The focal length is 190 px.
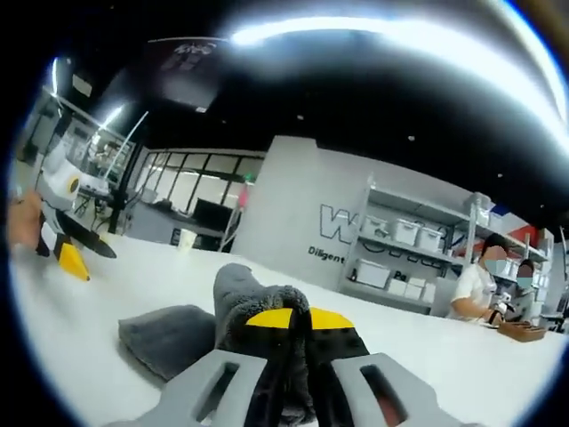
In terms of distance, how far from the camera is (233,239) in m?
2.893

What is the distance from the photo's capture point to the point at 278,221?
9.336 ft

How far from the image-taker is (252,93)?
2.222 metres

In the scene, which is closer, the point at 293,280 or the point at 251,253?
the point at 293,280

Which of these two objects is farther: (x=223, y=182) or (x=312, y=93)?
(x=223, y=182)

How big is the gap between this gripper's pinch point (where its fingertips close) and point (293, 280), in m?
0.852

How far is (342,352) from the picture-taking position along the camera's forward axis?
64 mm

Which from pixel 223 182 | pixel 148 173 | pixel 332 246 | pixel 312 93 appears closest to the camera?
pixel 312 93

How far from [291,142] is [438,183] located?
8.615 ft

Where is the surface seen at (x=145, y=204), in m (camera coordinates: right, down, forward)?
(-2.172, -0.259, 2.096)

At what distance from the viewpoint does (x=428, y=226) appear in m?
2.325

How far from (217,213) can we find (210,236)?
46.80 inches

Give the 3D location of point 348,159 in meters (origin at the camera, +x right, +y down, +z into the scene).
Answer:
(0.870, -1.006, 2.850)

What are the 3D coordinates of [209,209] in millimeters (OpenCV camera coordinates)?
(-1816, -264, 3711)

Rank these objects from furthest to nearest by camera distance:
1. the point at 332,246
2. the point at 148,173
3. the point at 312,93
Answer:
the point at 148,173
the point at 332,246
the point at 312,93

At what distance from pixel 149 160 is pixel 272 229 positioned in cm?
597.1

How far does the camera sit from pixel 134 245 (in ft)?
1.400

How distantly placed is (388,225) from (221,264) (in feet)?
6.483

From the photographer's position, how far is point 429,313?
1.082m

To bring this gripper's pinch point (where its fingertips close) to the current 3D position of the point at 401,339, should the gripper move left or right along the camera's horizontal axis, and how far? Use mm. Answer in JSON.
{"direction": "right", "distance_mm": 292}

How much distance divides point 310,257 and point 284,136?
2.126 meters

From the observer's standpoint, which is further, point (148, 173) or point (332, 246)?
point (148, 173)

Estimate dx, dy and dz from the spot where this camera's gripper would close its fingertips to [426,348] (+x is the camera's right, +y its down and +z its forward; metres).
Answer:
(0.344, 0.287, 0.202)

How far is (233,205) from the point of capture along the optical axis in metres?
3.835

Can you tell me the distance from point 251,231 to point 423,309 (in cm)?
284.4

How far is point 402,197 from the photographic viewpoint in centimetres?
196.9

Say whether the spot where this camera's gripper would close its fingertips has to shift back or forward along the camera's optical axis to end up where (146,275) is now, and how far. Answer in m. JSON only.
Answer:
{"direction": "forward", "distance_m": 0.181}
